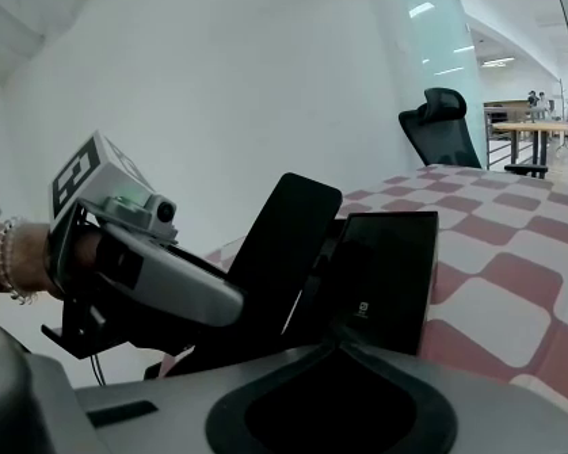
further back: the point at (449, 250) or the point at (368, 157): The point at (368, 157).
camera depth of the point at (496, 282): 130 mm.
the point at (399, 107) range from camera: 1087 mm.
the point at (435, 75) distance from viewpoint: 1046 mm.
